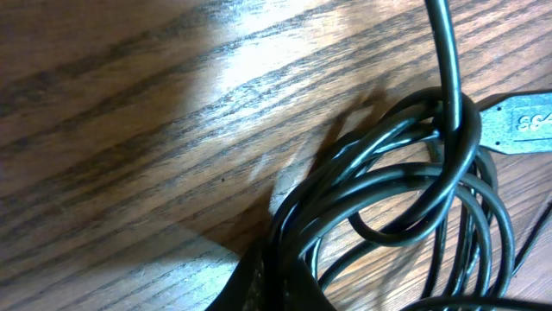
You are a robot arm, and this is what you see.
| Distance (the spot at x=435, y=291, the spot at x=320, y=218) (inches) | 5.5 |
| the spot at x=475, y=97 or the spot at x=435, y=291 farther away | spot at x=435, y=291 |
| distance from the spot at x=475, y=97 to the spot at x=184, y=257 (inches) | 4.9 |
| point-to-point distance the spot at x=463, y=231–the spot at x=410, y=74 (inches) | 2.7 |
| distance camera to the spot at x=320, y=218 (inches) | 3.0 |
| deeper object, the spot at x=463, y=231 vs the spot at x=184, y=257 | spot at x=463, y=231 |
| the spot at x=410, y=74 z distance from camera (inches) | 3.7 |
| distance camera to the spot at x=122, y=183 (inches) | 2.7 |
